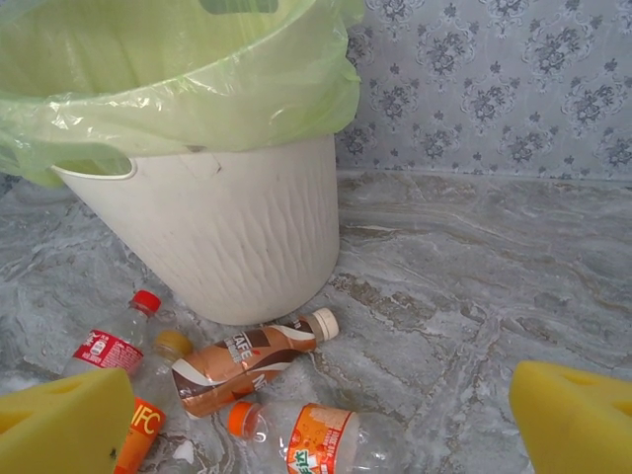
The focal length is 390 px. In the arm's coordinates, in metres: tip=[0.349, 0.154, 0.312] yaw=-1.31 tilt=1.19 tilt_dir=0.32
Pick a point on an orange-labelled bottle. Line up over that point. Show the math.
Orange-labelled bottle: at (316, 438)
Going straight down, the gripper lands: below the image
Gap right in the image ≈ -0.040 m
Gap up in the image ≈ 0.051 m
Image right, in the arm's axes = (cos(yaw), sin(yaw)) = (cos(-1.31), sin(-1.31)) = (0.258, -0.966)
Image up, in the arm's axes = (-sin(yaw), cos(yaw)) = (0.966, 0.258)
Move = gap right * image right + gap up * image up = -0.040 * (0.258, -0.966) + 0.051 * (0.966, 0.258) = (0.039, 0.052) m
Goal = tip + move = (0.349, 0.154) + (0.039, 0.052) = (0.388, 0.206) m
Distance to move = sqrt(0.039^2 + 0.052^2) = 0.065 m
Lined up before the move (within 0.02 m)? 0.065 >= 0.02, so no
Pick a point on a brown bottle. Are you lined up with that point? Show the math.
Brown bottle: at (248, 360)
Going straight down, the gripper lands: below the image
Gap right in the image ≈ -0.103 m
Gap up in the image ≈ 0.120 m
Image right, in the arm's axes = (cos(yaw), sin(yaw)) = (cos(-1.31), sin(-1.31)) = (0.258, -0.966)
Image up, in the arm's axes = (-sin(yaw), cos(yaw)) = (0.966, 0.258)
Move = gap right * image right + gap up * image up = -0.103 * (0.258, -0.966) + 0.120 * (0.966, 0.258) = (0.089, 0.130) m
Goal = tip + move = (0.349, 0.154) + (0.089, 0.130) = (0.438, 0.284) m
Distance to move = sqrt(0.089^2 + 0.130^2) = 0.158 m
Lined up (within 0.02 m)? 0.158 >= 0.02, so no
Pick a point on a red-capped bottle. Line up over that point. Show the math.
Red-capped bottle: at (112, 346)
Going straight down, the gripper lands: below the image
Gap right in the image ≈ -0.245 m
Gap up in the image ≈ 0.144 m
Image right, in the arm's axes = (cos(yaw), sin(yaw)) = (cos(-1.31), sin(-1.31)) = (0.258, -0.966)
Image up, in the arm's axes = (-sin(yaw), cos(yaw)) = (0.966, 0.258)
Move = gap right * image right + gap up * image up = -0.245 * (0.258, -0.966) + 0.144 * (0.966, 0.258) = (0.076, 0.274) m
Goal = tip + move = (0.349, 0.154) + (0.076, 0.274) = (0.425, 0.428) m
Distance to move = sqrt(0.076^2 + 0.274^2) = 0.284 m
Lined up before the move (within 0.02 m)? 0.284 >= 0.02, so no
